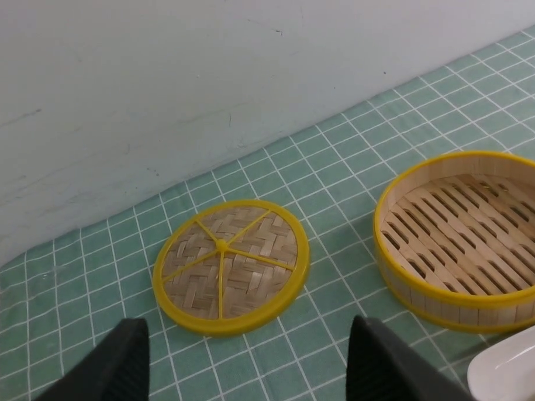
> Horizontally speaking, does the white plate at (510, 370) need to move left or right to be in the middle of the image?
left
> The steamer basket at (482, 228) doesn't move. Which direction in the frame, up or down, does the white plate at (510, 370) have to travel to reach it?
up
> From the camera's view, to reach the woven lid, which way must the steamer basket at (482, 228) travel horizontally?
left
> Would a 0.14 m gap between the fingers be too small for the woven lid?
yes
